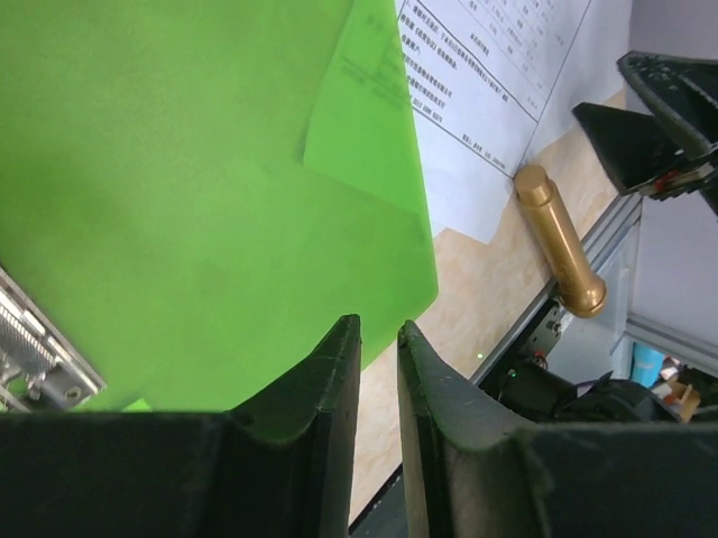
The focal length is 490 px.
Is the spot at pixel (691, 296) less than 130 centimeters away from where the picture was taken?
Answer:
Yes
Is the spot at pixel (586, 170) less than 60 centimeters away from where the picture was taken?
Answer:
Yes
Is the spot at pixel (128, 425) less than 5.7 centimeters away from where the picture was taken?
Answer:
Yes
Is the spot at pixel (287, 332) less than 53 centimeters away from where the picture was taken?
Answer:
Yes
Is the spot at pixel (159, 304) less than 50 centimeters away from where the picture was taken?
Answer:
Yes
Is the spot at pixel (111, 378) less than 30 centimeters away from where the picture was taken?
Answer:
Yes
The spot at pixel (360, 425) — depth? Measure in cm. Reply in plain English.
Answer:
The spot at pixel (360, 425) lies at roughly 36.0 centimeters from the camera.
